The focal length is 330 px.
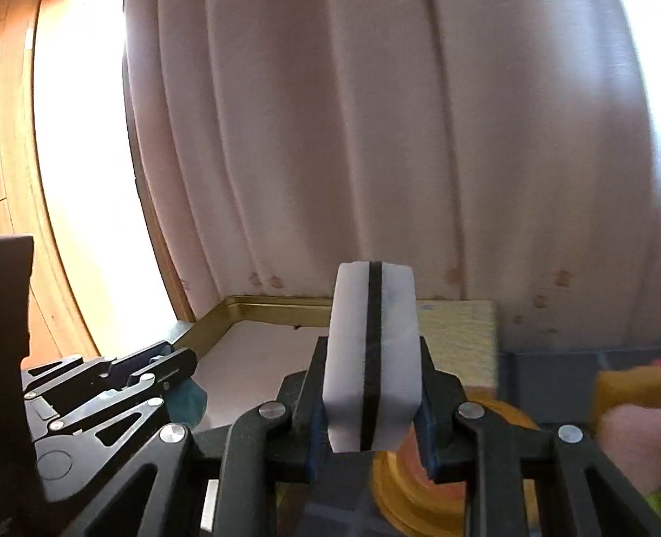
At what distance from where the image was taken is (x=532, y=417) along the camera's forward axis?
0.22 metres

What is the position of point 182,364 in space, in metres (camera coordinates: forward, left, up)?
(0.184, 0.091, -0.058)

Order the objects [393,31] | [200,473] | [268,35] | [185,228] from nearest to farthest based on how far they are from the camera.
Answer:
[200,473] → [393,31] → [268,35] → [185,228]

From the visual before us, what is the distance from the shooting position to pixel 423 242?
1.009 feet

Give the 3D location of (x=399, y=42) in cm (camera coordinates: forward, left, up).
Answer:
(22.2, -5.2, 18.4)

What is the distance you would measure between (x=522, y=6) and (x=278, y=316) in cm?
41.8

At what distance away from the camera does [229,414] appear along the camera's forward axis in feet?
0.93

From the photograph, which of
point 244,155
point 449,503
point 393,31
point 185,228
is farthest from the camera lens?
point 185,228

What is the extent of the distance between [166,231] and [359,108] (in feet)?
0.91

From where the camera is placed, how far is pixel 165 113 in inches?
12.45

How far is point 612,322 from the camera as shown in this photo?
24.7cm

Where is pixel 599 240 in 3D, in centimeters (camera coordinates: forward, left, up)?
(22.2, -23.3, 2.4)

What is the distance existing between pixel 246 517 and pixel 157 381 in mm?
137

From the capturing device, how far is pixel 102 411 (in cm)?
11.7

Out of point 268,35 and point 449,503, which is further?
point 268,35

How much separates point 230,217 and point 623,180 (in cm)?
39.1

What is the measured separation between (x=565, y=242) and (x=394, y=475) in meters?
0.24

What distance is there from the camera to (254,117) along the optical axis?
0.28 meters

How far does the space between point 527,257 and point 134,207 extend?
0.61 meters

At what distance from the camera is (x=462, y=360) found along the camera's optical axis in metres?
0.24

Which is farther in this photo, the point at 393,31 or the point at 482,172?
the point at 482,172

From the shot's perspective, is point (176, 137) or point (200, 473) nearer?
point (200, 473)

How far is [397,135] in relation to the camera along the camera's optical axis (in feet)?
0.86
